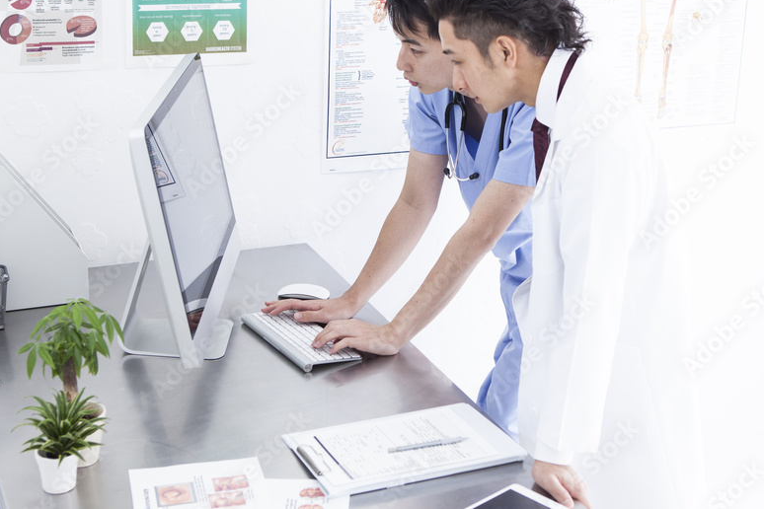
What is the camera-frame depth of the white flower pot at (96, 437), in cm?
133.7
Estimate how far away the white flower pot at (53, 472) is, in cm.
126.1
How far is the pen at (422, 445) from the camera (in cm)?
142.8
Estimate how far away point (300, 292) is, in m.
1.952
